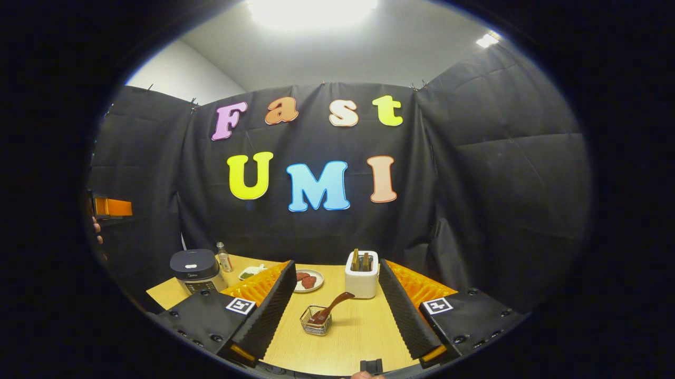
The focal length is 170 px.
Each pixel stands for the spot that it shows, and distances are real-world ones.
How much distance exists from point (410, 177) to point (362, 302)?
2.710ft

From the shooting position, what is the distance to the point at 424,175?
94.7 cm

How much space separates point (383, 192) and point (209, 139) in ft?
4.200

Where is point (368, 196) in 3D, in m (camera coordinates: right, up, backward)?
(0.175, -0.015, -0.956)

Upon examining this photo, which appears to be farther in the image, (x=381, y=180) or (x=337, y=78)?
(x=337, y=78)

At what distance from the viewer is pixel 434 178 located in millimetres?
927

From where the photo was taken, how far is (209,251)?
0.525m

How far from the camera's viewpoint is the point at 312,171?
3.076 ft

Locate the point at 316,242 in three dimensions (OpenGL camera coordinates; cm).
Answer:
(-12.1, -31.6, -92.4)

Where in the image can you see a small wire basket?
(315, 322)

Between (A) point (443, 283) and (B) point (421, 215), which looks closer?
(A) point (443, 283)

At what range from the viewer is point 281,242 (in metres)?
0.917

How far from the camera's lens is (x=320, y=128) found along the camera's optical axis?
96.0 cm

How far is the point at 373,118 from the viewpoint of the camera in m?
1.002

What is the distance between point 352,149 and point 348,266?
2.378 feet

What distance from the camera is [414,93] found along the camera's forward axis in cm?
104.5

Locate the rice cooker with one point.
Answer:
[196, 271]

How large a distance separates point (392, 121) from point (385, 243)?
35.55 inches

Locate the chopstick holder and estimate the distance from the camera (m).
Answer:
(362, 273), 0.520 m
